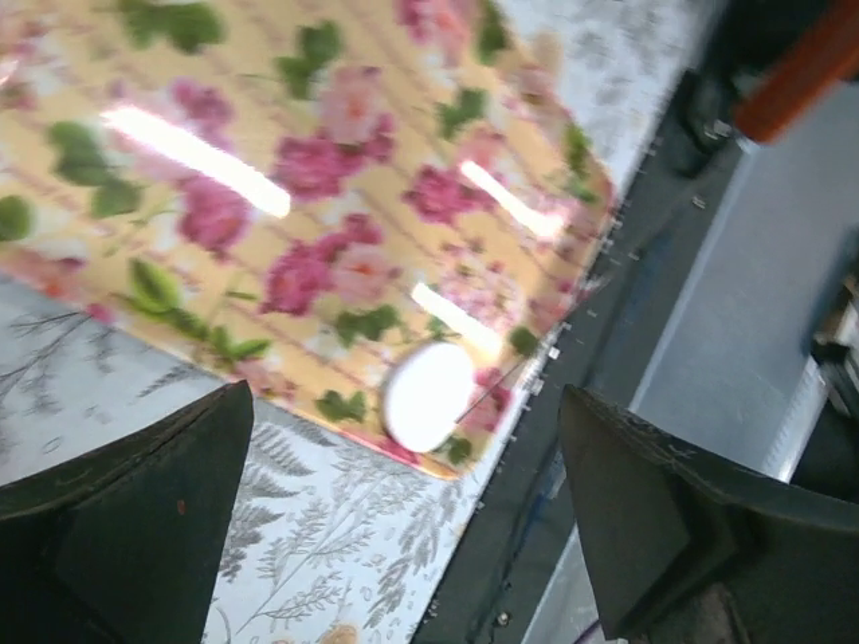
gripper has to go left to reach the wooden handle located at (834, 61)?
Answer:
No.
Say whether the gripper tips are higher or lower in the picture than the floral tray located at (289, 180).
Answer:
Lower.
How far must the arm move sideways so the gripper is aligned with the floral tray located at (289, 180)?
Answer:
Left: 5.2 cm.
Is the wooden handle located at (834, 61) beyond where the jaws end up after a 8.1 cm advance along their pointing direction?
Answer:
No.
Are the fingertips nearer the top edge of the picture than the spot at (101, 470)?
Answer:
Yes.
